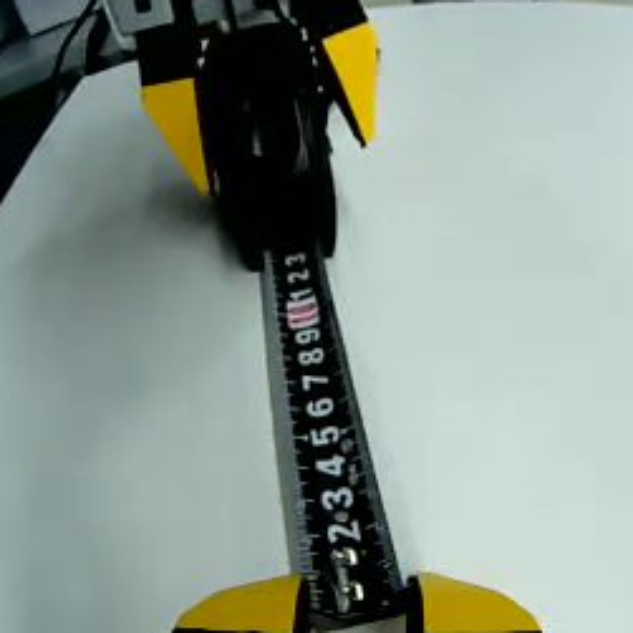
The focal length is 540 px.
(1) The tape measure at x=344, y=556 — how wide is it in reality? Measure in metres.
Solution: Approx. 0.025 m
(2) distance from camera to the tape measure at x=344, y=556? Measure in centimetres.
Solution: Approx. 12.5 cm
